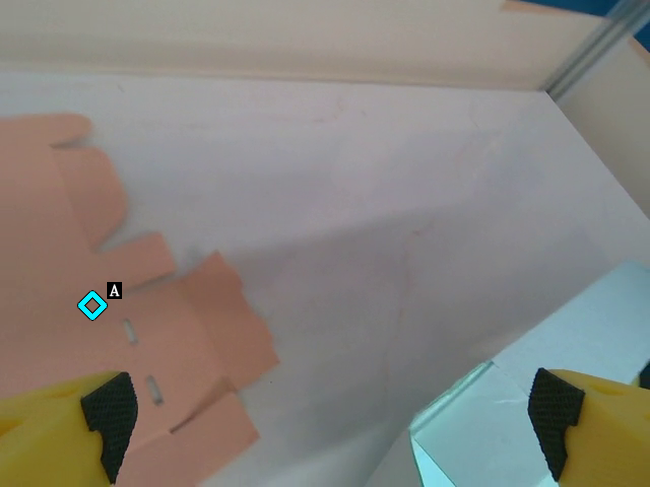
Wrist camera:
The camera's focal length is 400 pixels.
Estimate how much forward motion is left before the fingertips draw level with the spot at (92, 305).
15.9 centimetres
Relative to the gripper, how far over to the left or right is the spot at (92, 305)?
16.5 centimetres left
